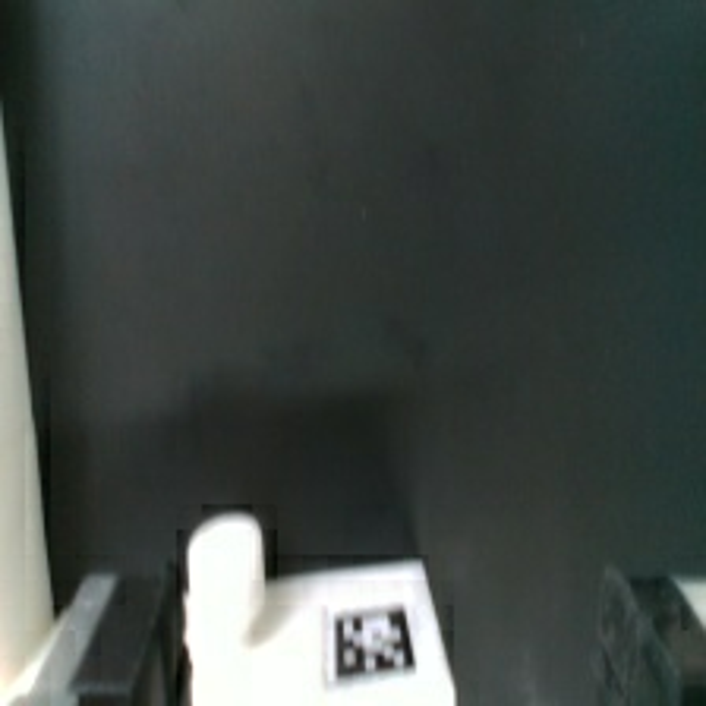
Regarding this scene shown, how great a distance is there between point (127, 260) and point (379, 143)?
7.5 cm

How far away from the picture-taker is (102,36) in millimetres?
137

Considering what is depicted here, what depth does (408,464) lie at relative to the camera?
0.156m

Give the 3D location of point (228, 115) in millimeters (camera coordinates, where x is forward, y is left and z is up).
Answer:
(142, 37, 37)

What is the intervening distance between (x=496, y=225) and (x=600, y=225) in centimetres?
3.2

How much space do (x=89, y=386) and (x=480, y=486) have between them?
120 mm

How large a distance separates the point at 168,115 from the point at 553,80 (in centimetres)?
11.0

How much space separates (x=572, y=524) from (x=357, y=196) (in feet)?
0.297

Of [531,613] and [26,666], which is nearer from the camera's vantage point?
[26,666]

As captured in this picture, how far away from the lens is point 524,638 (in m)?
0.164

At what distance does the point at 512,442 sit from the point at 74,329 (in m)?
0.133

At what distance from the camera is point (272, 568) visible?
0.515 ft

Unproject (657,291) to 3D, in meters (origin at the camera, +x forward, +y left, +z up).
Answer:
(0.154, -0.092, 0.010)

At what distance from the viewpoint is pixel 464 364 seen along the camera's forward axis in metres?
0.153

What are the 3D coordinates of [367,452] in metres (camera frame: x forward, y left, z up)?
(0.154, -0.003, -0.018)

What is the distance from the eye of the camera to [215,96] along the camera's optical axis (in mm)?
141

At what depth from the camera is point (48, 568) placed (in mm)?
153

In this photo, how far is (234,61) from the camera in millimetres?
140

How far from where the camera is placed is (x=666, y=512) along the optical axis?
0.162 m
